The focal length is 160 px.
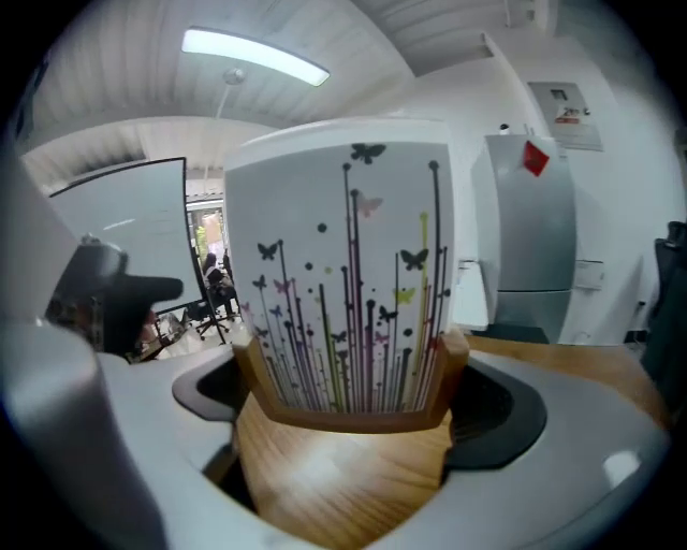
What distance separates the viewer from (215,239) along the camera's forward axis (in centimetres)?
323.3

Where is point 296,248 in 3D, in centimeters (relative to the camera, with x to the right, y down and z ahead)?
(-2.0, -1.0, 6.4)

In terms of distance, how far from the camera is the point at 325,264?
2.54 inches

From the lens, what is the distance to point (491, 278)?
2.669 ft

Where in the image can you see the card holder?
[345,418]

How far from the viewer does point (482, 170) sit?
2.342ft

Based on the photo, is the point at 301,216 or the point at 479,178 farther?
the point at 479,178

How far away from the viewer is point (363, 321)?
0.070 metres

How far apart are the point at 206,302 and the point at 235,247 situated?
1.058m

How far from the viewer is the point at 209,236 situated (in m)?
3.165

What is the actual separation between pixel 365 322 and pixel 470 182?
161.1cm

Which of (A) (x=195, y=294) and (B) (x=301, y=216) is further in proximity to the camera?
(A) (x=195, y=294)

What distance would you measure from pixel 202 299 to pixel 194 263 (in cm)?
20.9

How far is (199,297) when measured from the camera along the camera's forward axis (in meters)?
0.736

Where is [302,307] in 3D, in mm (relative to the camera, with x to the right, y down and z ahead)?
(-20, 16, 71)

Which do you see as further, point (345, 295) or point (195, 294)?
point (195, 294)

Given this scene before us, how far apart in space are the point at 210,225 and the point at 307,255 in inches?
183.39

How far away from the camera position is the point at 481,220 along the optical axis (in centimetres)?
95.0
